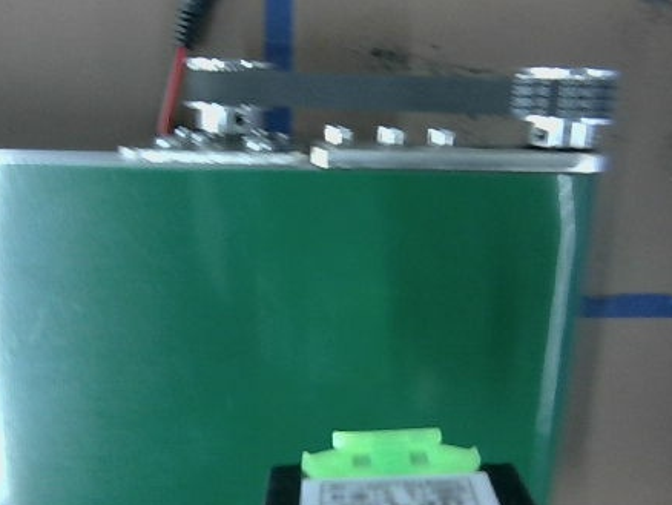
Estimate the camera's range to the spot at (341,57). 25.1 centimeters
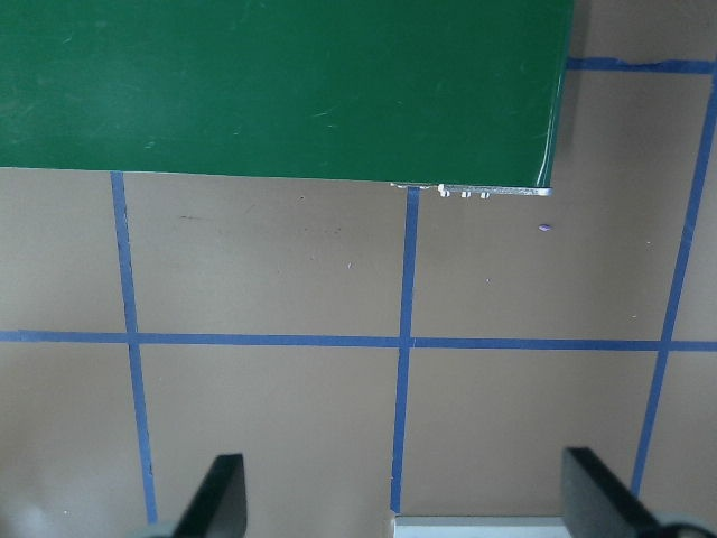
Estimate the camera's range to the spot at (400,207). 43.6 centimeters
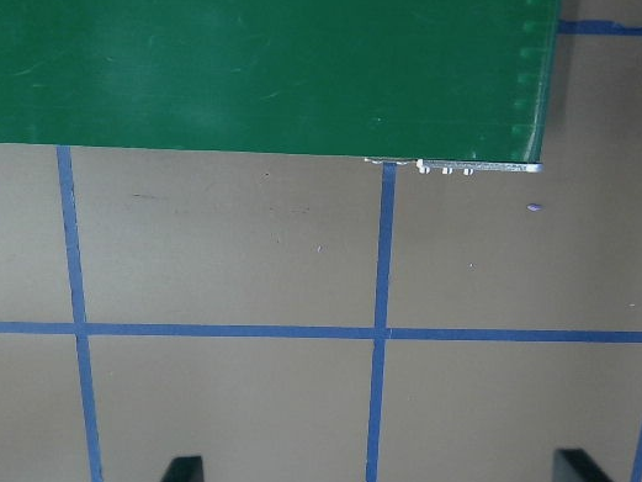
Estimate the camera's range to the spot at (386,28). 34.1 centimeters
